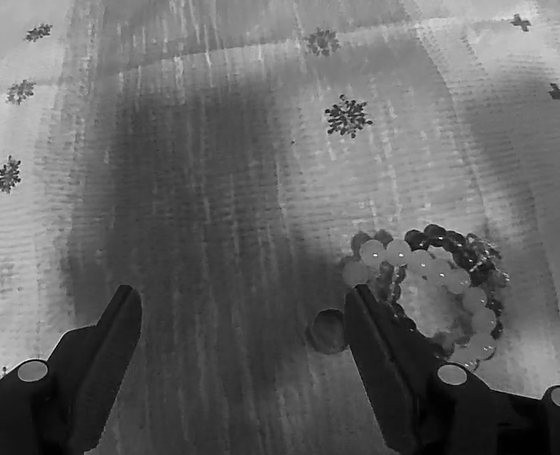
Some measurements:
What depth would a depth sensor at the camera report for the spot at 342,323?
17cm
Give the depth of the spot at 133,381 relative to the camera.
16cm
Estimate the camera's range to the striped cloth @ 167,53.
22cm
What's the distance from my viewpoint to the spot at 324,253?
18cm
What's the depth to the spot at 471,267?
18cm
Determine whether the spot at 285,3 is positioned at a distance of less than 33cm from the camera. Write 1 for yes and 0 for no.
1
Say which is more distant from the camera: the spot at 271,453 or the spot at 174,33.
the spot at 174,33
